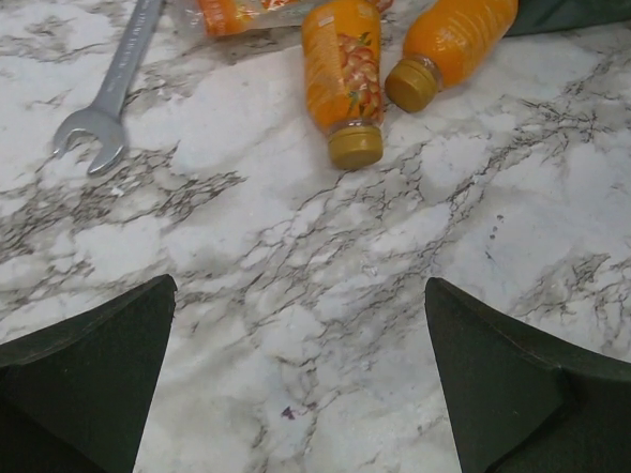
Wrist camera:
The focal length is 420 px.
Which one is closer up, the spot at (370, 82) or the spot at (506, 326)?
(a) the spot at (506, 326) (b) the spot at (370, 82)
a
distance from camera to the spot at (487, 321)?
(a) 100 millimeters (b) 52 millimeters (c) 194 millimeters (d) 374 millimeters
a
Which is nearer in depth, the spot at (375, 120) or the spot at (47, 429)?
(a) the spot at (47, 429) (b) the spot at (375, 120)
a
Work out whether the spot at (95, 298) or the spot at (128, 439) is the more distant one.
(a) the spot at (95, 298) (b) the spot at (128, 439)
a
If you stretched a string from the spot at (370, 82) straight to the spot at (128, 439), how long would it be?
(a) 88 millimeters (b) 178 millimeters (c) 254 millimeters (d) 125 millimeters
c
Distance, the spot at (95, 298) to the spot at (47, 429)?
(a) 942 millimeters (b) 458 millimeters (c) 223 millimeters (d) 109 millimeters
c
